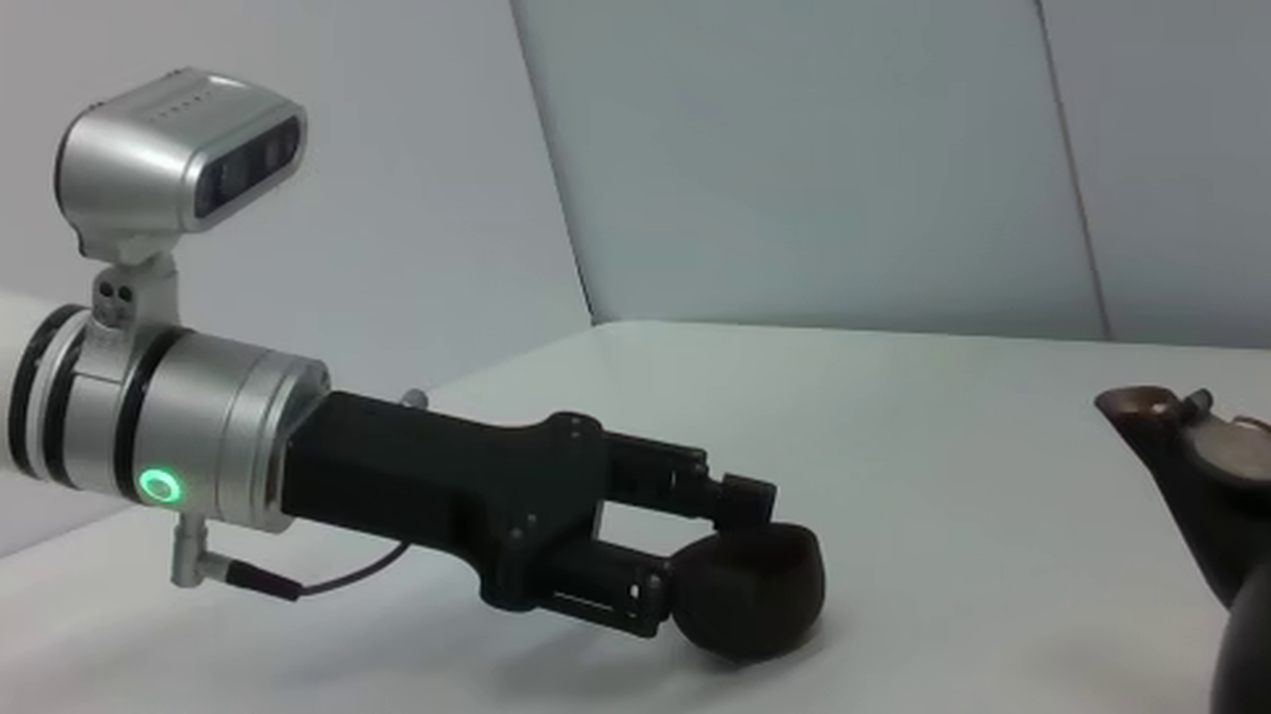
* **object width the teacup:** 4.7 centimeters.
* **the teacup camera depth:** 47.0 centimeters.
